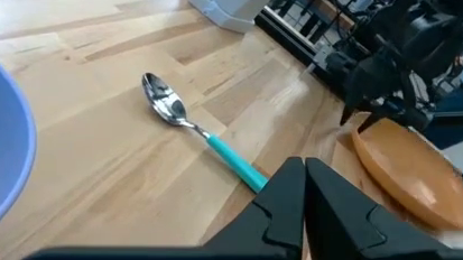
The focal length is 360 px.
[INFO] tool tip to the teal-handled metal spoon at 163,98 along axis: 23.7 centimeters
[INFO] L/R offset to the teal-handled metal spoon at 163,98: left: 12.0 centimeters
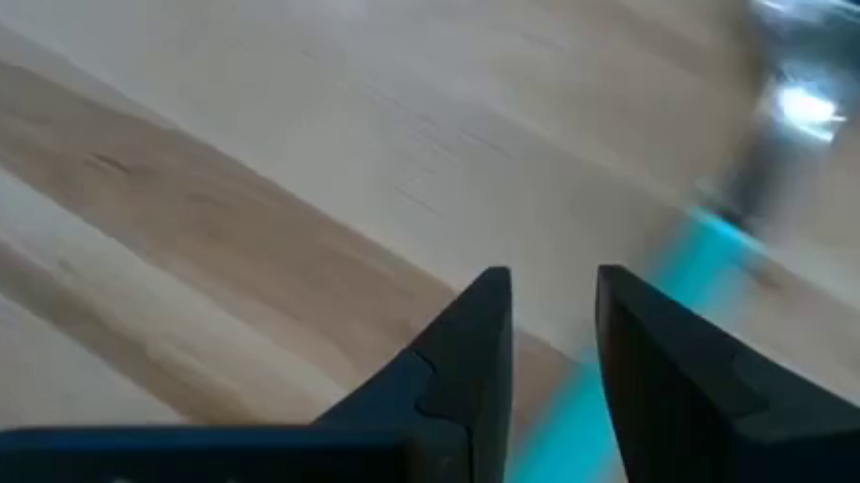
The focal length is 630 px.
[INFO] tool tip to the teal handle at 559,472 along axis: 1.7 centimeters
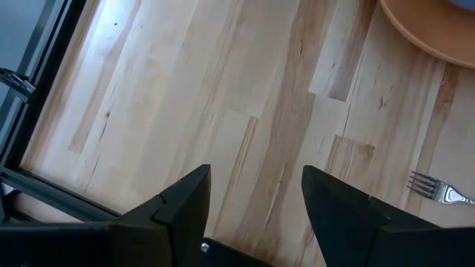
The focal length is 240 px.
[INFO] tool tip to the fork at 434,189 along axis: 12.3 centimeters
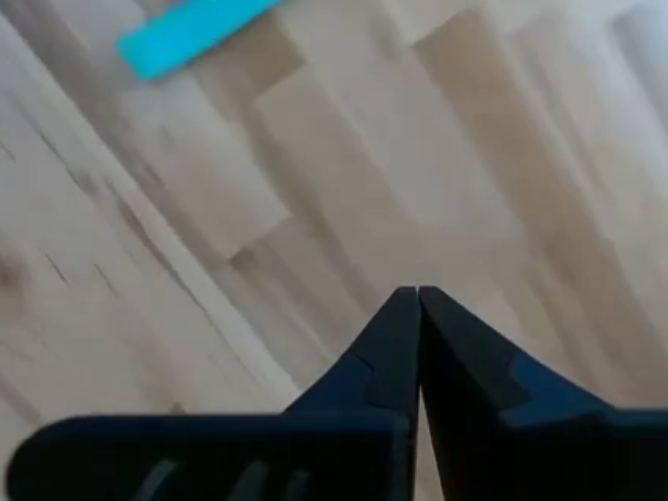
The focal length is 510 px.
[INFO] tool tip to the teal handle at 203,19 along axis: 12.1 centimeters
